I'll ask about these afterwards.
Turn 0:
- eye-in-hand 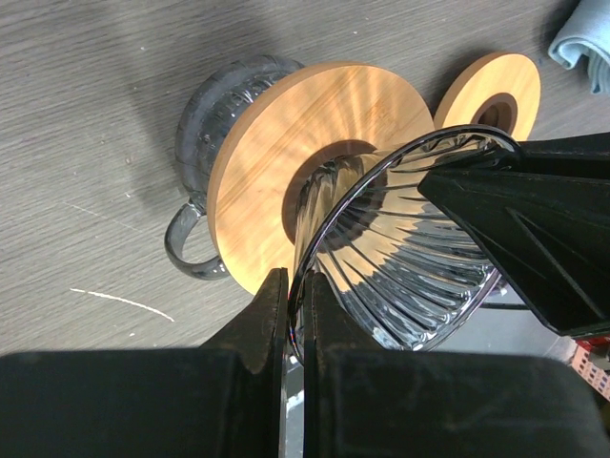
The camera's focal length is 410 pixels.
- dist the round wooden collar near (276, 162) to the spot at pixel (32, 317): 206 mm
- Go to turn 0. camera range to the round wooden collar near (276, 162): 165 mm
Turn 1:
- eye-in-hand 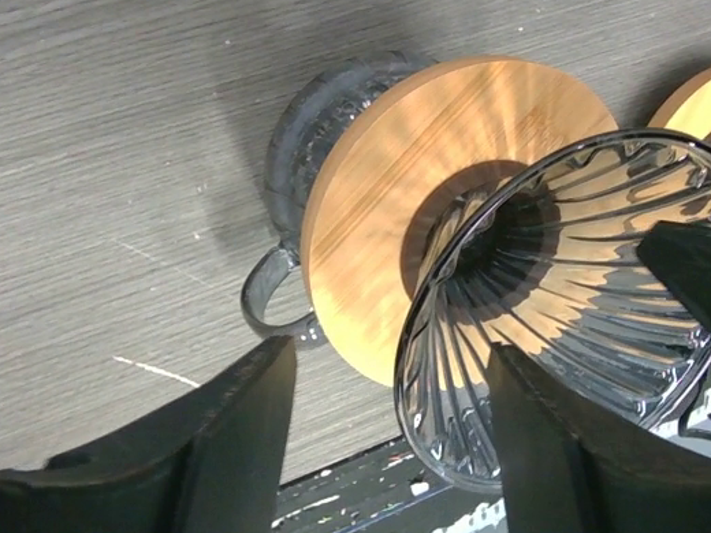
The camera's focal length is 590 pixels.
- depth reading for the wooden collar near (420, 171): 176 mm
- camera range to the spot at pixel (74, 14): 225 mm
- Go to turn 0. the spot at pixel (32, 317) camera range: 259 mm
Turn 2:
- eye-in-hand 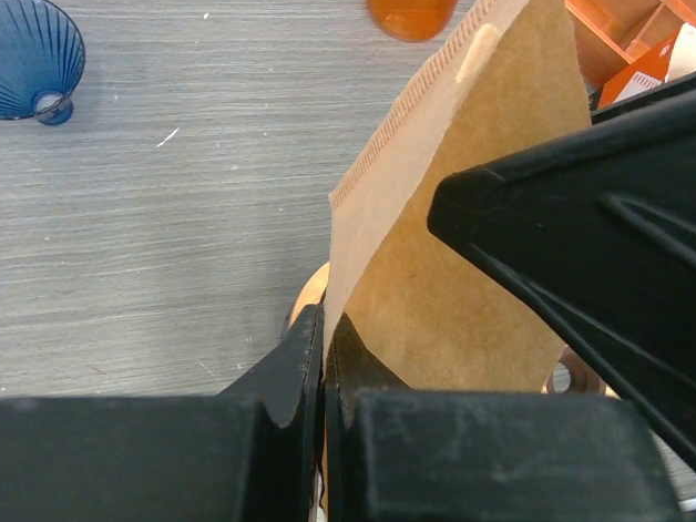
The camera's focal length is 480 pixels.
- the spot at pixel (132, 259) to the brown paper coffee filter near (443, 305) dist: 317 mm
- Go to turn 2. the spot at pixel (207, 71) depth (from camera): 423 mm
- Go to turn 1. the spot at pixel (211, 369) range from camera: 311 mm
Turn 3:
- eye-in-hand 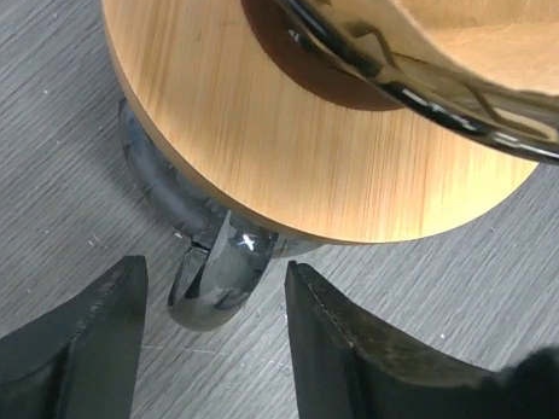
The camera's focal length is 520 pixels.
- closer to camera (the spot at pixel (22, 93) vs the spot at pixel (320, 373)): the spot at pixel (320, 373)
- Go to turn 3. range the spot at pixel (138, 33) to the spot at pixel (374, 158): 58 mm
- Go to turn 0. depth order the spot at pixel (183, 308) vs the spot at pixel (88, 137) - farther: the spot at pixel (183, 308)
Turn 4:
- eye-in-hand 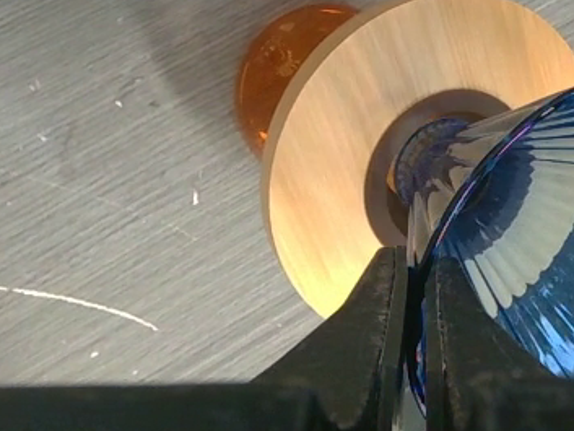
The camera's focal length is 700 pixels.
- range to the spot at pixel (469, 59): 209 mm
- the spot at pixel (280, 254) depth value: 218 mm
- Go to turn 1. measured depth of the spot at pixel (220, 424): 90 mm
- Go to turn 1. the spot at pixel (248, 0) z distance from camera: 240 mm
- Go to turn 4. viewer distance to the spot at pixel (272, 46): 328 mm
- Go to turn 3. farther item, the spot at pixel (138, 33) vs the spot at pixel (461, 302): the spot at pixel (461, 302)
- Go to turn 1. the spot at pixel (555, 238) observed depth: 195 mm
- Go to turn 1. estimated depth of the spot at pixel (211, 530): 85 mm
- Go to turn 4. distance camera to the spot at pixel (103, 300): 364 mm
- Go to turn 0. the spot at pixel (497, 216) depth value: 157 mm
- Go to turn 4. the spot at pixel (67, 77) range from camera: 319 mm
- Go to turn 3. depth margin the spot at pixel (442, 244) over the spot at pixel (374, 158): 126 mm
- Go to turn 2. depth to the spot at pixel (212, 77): 423 mm
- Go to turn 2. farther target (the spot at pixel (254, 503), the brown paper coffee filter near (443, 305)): the brown paper coffee filter near (443, 305)
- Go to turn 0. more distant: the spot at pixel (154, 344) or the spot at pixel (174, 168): the spot at pixel (154, 344)
